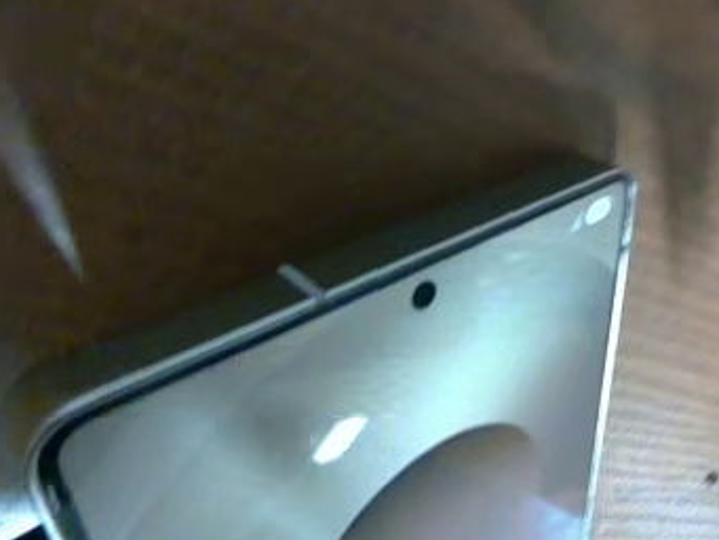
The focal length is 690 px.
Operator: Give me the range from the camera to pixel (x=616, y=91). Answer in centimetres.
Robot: Looks like 9.4 cm.
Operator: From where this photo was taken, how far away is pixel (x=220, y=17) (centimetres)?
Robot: Roughly 7.5 cm from the viewpoint.
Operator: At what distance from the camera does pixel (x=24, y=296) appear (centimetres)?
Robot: Looks like 8.4 cm.
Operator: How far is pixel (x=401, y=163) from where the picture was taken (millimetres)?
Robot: I'd estimate 90 mm.
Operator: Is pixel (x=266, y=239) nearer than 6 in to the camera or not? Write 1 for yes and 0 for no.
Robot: 1
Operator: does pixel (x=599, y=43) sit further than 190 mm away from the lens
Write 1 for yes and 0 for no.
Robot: 0
